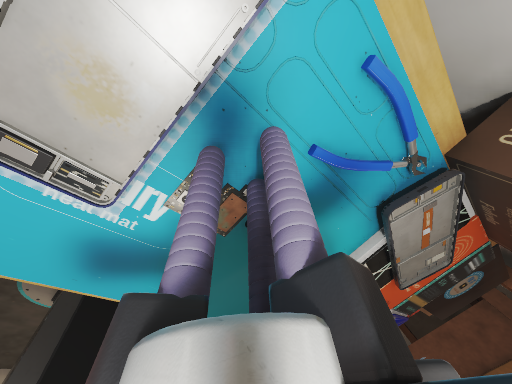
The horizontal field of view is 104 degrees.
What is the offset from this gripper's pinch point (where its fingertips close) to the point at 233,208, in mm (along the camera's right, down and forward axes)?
(-12, 37, 21)

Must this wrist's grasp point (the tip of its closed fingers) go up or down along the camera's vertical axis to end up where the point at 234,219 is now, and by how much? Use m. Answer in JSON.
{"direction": "down", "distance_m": 0.047}

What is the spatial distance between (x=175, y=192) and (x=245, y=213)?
57 mm

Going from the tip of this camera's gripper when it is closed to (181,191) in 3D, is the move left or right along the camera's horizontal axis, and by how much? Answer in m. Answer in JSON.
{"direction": "left", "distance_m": 0.048}

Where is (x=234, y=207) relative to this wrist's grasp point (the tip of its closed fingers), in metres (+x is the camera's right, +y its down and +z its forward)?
(-0.011, 0.036, 0.020)

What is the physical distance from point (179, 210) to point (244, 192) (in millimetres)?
51

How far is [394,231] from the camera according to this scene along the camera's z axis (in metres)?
0.202

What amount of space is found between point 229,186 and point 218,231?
0.044 metres

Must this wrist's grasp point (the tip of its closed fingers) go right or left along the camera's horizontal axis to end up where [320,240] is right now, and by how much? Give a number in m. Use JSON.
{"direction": "right", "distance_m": 0.026}

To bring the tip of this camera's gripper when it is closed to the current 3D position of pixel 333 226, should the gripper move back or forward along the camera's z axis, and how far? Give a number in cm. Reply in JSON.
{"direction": "forward", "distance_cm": 6.4}

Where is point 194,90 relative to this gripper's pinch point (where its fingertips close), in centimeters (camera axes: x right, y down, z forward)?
(-2.8, -3.1, -3.1)

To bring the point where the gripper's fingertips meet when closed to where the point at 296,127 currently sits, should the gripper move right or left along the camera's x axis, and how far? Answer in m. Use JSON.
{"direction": "right", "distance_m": 0.034}

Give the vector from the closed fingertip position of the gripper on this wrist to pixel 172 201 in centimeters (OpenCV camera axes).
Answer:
(-5.5, 3.1, 0.7)

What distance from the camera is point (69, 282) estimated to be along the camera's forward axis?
6.38 inches

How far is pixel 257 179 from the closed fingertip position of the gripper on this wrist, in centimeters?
1.7

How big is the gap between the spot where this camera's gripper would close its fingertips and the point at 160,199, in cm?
7.0

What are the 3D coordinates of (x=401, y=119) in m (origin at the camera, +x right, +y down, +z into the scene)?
(0.109, -0.055, 0.150)

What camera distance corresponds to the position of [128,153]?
4.74 inches

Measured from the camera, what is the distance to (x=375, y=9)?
4.55 inches

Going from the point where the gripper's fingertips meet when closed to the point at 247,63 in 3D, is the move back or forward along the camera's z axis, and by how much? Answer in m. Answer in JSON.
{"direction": "back", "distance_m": 0.025}
